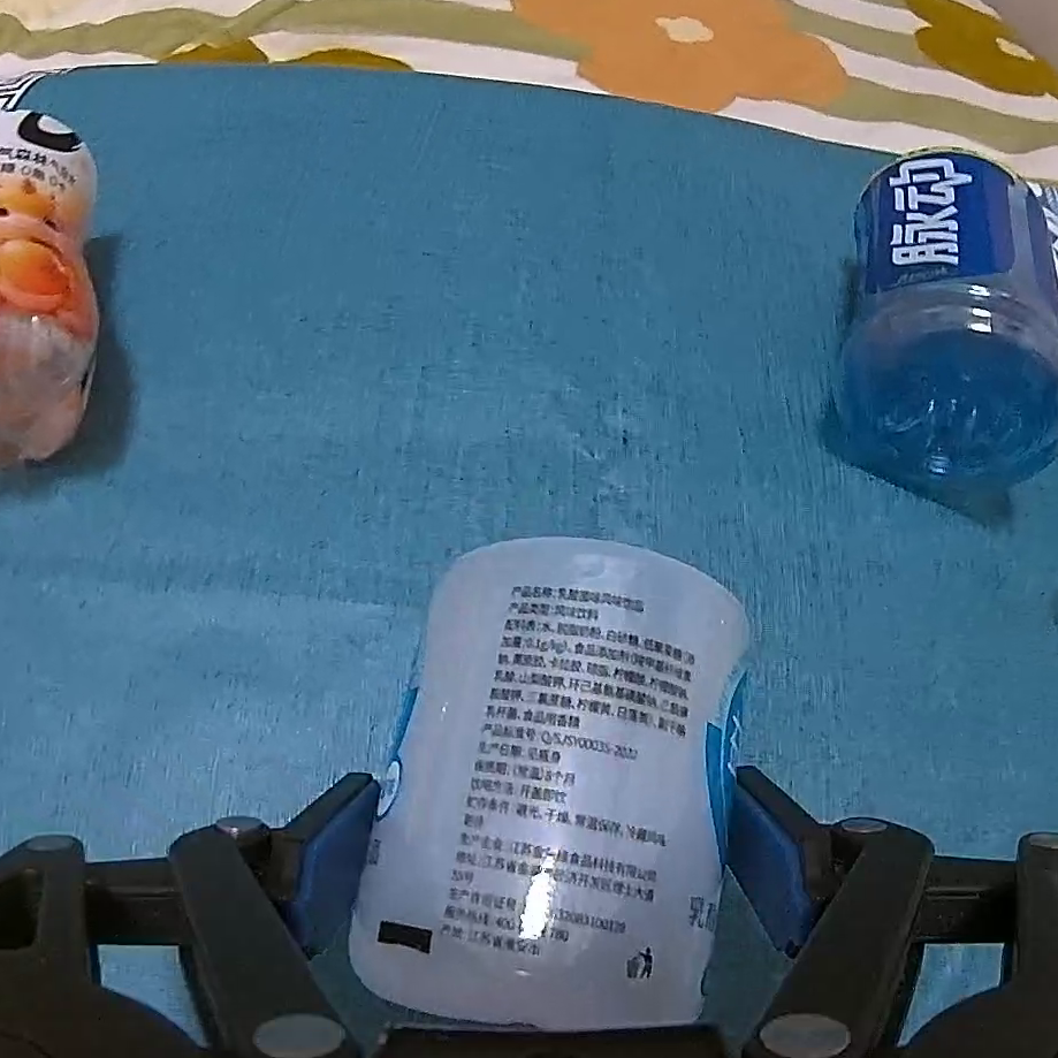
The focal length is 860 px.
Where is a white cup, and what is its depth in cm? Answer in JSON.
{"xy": [554, 805], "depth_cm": 11.8}
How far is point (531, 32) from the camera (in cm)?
59.9
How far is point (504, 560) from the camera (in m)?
0.14
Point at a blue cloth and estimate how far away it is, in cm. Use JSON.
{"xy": [412, 322], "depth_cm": 22.6}
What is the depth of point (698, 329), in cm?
24.0
